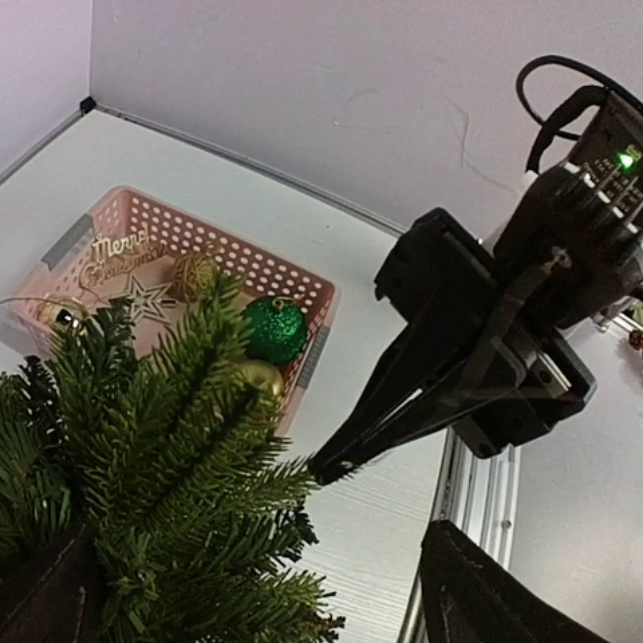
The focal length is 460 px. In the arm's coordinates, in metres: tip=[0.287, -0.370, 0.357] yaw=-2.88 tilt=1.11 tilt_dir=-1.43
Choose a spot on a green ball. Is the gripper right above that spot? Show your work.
Green ball: pixel (276, 320)
Going straight down, the gripper lands at: (174, 592)
Gap right in the image ≈ 0.076 m
Gap up in the image ≈ 0.268 m
Image right, in the arm's axes = (cos(yaw), sin(yaw)) = (cos(-2.88), sin(-2.88)) = (-0.966, -0.259)
Image up, in the arm's axes = (-sin(yaw), cos(yaw)) = (0.259, -0.966)
Move = gap right · image right + gap up · image up = 0.076 · (-0.966, -0.259) + 0.268 · (0.259, -0.966) = (-0.004, -0.279) m
Target = tip + move = (0.287, -0.370) + (-0.004, -0.279) = (0.283, -0.649) m
Length of the move = √((-0.004)² + (-0.279)²) = 0.279 m
Lined up (within 0.02 m)? 0.279 ≥ 0.02, so no
